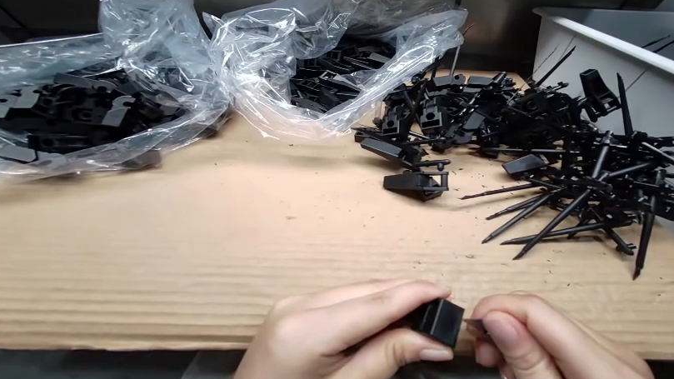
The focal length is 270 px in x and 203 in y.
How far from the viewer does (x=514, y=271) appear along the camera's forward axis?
18.0 cm

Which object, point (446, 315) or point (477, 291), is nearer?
point (446, 315)

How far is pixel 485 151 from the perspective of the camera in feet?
0.794

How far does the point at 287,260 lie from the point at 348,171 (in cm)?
10.5

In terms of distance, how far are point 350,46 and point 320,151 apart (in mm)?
239

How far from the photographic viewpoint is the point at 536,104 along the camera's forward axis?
0.630 ft

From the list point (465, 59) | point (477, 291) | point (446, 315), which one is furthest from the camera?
point (465, 59)

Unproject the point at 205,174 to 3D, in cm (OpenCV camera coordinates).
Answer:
(-11.5, -2.0, 25.7)

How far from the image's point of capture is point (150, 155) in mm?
255

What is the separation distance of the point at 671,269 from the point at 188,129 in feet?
1.276

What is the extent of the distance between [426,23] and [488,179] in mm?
223

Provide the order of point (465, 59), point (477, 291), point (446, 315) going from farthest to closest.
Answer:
1. point (465, 59)
2. point (477, 291)
3. point (446, 315)

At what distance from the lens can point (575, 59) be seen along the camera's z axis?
0.829 feet

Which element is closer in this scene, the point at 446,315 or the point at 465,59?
the point at 446,315

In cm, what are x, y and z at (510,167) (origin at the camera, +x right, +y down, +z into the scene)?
(15.3, -2.4, 21.5)

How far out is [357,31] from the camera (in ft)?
1.169

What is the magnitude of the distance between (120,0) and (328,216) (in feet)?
1.170

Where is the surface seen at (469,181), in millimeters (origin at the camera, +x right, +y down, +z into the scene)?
(120, -8, 229)

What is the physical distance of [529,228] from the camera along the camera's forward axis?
0.196m

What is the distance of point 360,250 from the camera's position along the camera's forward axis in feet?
0.651

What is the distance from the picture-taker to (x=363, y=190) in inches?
9.11

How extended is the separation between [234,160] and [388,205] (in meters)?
0.155
